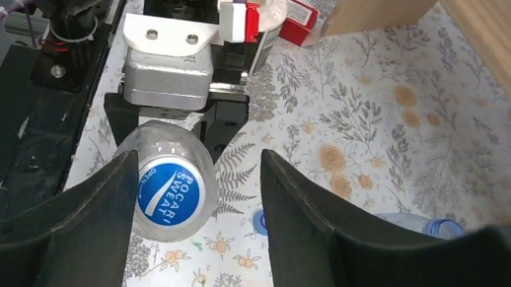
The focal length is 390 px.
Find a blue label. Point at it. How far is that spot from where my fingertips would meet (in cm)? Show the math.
Where the fingertips would meet: pixel (198, 159), depth ≈ 14.9 cm
Blue label: pixel (168, 188), depth ≈ 15.1 cm
Ahead = object depth - fingertip depth = 15.1 - 14.9 = 0.2 cm
Right of the fingertips ≈ -1.2 cm
Down from the fingertips ≈ 1.2 cm
Straight-line distance = √(ahead² + right² + down²) = √(0.2² + (-1.2)² + 1.2²) = 1.7 cm
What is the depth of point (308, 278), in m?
0.077
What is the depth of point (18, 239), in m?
0.067
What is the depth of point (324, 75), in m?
0.603
